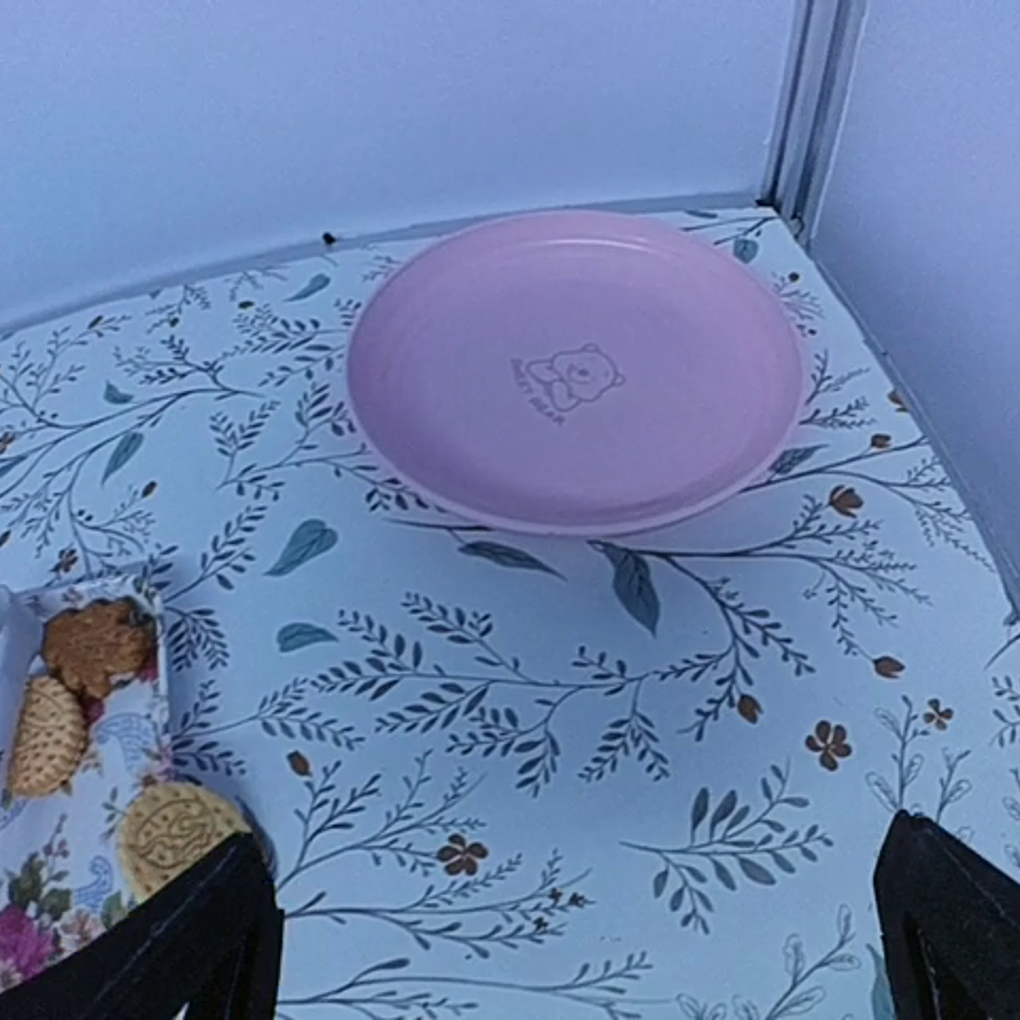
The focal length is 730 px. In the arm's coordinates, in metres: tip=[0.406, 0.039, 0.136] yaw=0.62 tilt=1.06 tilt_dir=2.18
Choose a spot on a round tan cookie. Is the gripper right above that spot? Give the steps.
Round tan cookie: at (173, 823)
Spot straight below the gripper: (575, 920)
Gap right in the picture ≈ -0.123 m
Gap up in the picture ≈ 0.018 m
Picture right, in the arm's axes = (cos(yaw), sin(yaw)) = (cos(0.62), sin(0.62)) = (0.814, 0.581)
Picture up, in the arm's axes = (-sin(yaw), cos(yaw)) = (-0.581, 0.814)
Move = gap right × picture right + gap up × picture up = -0.123 × (0.814, 0.581) + 0.018 × (-0.581, 0.814) = (-0.111, -0.057) m
New position = tip + move = (0.406, 0.039) + (-0.111, -0.057) = (0.295, -0.018) m
Distance to move = √((-0.111)² + (-0.057)²) = 0.125 m
Lined up (within 0.02 m)? 0.125 ≥ 0.02, so no
